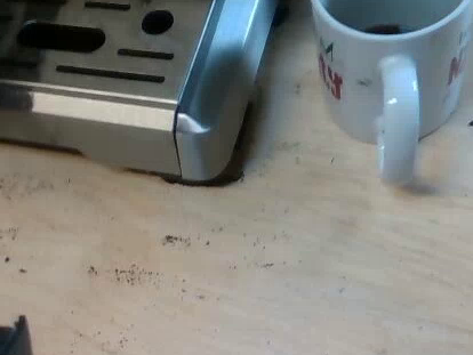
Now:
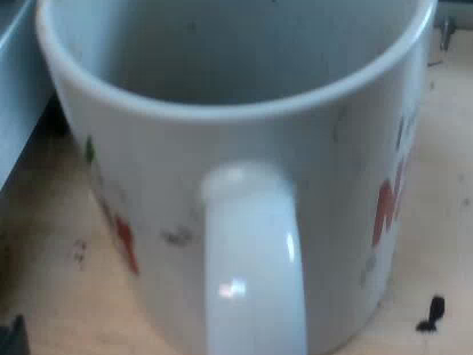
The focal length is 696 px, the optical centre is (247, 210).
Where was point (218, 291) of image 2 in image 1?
[387, 102]
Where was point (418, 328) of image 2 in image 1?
[469, 124]
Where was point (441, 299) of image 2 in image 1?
out of view
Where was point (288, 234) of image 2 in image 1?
[413, 81]
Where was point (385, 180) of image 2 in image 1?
[453, 58]
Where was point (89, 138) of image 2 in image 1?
[332, 43]
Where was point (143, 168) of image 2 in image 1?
[355, 56]
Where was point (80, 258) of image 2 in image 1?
[297, 92]
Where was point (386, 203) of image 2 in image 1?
[454, 67]
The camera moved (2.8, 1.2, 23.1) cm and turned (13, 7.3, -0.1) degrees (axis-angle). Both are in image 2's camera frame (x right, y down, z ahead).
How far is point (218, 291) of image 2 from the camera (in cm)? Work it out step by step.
In image 1: (387, 102)
Lens distortion: small
Corrected for the turn = (387, 102) rotated by (-13, -7.3, 0.1) degrees = (295, 262)
Disparity in x = 295 - 218 = 77 px
Pixels from centre = 295 - 247 = 48 px
Depth = (focal length * move right - pixels from centre * move ahead) / disparity = (696 * 2.8 - 48 * 23.1) / 77 = (1948.8 - 1108.8) / 77 = 840 / 77 = 10.9 cm
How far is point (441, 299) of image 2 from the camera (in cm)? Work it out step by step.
In image 1: out of view, so can't triangulate
Depth ≈ 20.9 cm
